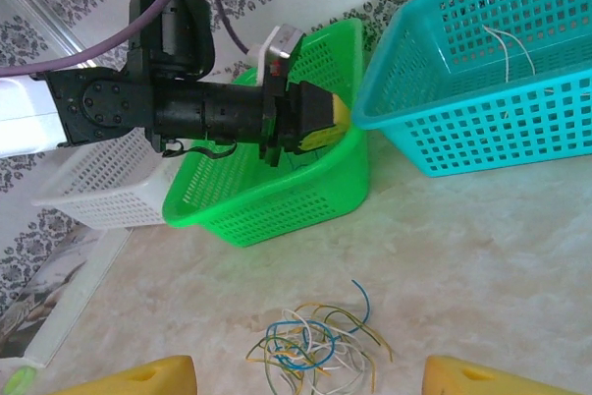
The green basket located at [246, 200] is located thirty-one centimetres from the end effector's fingertips.
